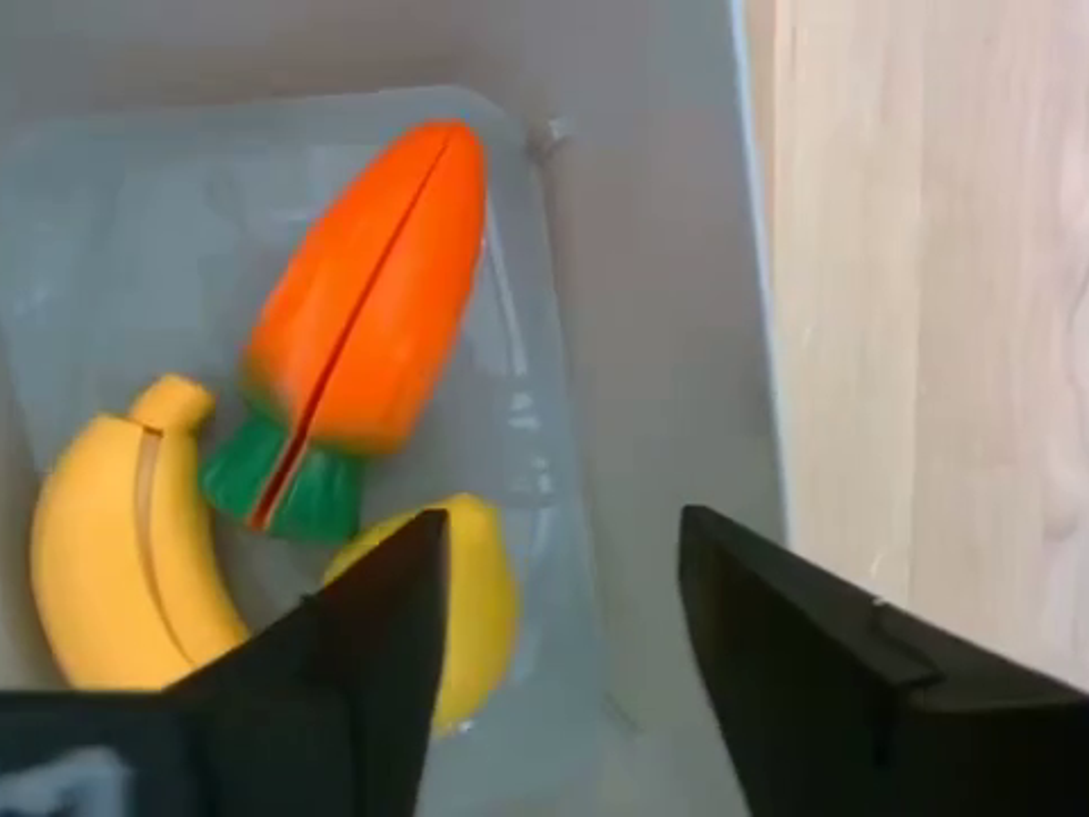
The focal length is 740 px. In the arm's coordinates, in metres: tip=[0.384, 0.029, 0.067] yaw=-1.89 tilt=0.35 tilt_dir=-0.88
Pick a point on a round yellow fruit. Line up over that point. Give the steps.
Round yellow fruit: pixel (477, 602)
Spot straight below the gripper: (484, 470)
Offset right in the image ≈ -0.008 m
Offset up in the image ≈ -0.020 m
Image right, in the arm's axes = (cos(yaw), sin(yaw)) = (cos(-1.89), sin(-1.89)) = (-0.314, -0.949)
Image up, in the arm's axes = (-sin(yaw), cos(yaw)) = (0.949, -0.314)
Move = offset right * image right + offset up * image up = -0.008 * (-0.314, -0.949) + (-0.020) * (0.949, -0.314) = (-0.016, 0.014) m
Target = tip + move = (0.384, 0.029) + (-0.016, 0.014) = (0.368, 0.043) m
Distance to move = sqrt((-0.016)^2 + 0.014^2) = 0.021 m
Already lined up (within 0.02 m)? 0.021 >= 0.02, so no
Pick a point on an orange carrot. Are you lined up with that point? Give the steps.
Orange carrot: pixel (366, 296)
Spot straight below the gripper: (484, 470)
Offset right in the image ≈ -0.028 m
Offset up in the image ≈ 0.037 m
Image right, in the arm's axes = (cos(yaw), sin(yaw)) = (cos(-1.89), sin(-1.89)) = (-0.314, -0.949)
Image up, in the arm's axes = (-sin(yaw), cos(yaw)) = (0.949, -0.314)
Move = offset right * image right + offset up * image up = -0.028 * (-0.314, -0.949) + 0.037 * (0.949, -0.314) = (0.044, 0.015) m
Target = tip + move = (0.384, 0.029) + (0.044, 0.015) = (0.428, 0.044) m
Distance to move = sqrt(0.044^2 + 0.015^2) = 0.046 m
Lined up (within 0.02 m)? 0.046 >= 0.02, so no
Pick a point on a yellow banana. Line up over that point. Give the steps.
Yellow banana: pixel (125, 566)
Spot straight below the gripper: (484, 470)
Offset right in the image ≈ -0.070 m
Offset up in the image ≈ -0.011 m
Image right, in the arm's axes = (cos(yaw), sin(yaw)) = (cos(-1.89), sin(-1.89)) = (-0.314, -0.949)
Image up, in the arm's axes = (-sin(yaw), cos(yaw)) = (0.949, -0.314)
Move = offset right * image right + offset up * image up = -0.070 * (-0.314, -0.949) + (-0.011) * (0.949, -0.314) = (0.012, 0.070) m
Target = tip + move = (0.384, 0.029) + (0.012, 0.070) = (0.396, 0.099) m
Distance to move = sqrt(0.012^2 + 0.070^2) = 0.071 m
Already lined up (within 0.02 m)? 0.071 >= 0.02, so no
